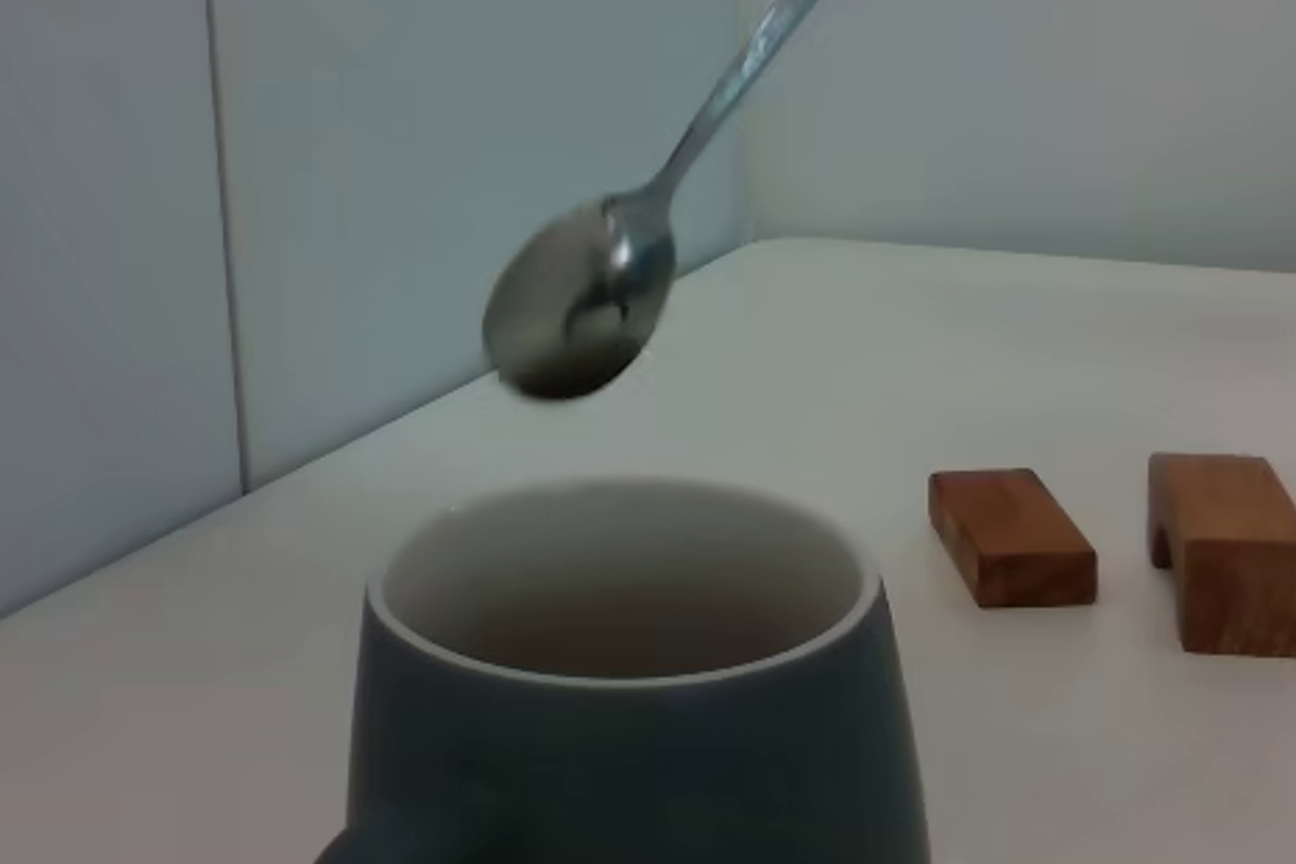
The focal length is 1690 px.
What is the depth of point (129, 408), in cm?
49.8
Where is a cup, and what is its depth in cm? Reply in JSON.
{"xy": [561, 759], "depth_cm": 22.3}
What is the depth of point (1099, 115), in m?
0.778
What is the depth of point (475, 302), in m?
0.650
